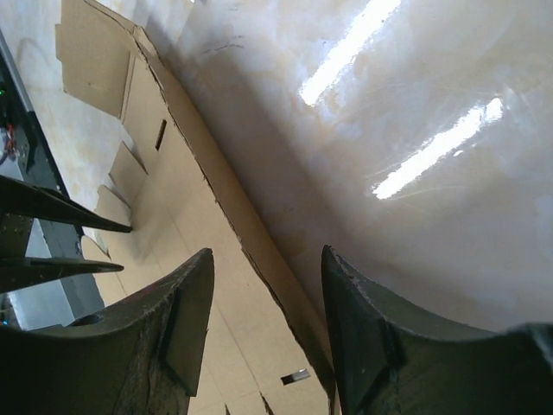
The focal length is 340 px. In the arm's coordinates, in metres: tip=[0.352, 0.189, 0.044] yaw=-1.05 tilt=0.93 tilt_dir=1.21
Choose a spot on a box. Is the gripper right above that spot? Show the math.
Box: pixel (183, 201)
Going straight down, the gripper lands at: (308, 240)
Offset right in the picture ≈ -0.106 m
Offset up in the picture ≈ 0.008 m
Picture right, in the arm's axes = (cos(yaw), sin(yaw)) = (cos(-1.05), sin(-1.05)) = (0.498, -0.867)
Picture up, in the arm's axes = (-sin(yaw), cos(yaw)) = (0.867, 0.498)
Move = offset right · picture right + offset up · picture up = -0.106 · (0.498, -0.867) + 0.008 · (0.867, 0.498) = (-0.046, 0.096) m
Goal = tip + move = (0.352, 0.189) + (-0.046, 0.096) = (0.306, 0.285) m
Distance to move = √((-0.046)² + 0.096²) = 0.106 m
Lined up (within 0.02 m)? 0.106 ≥ 0.02, so no
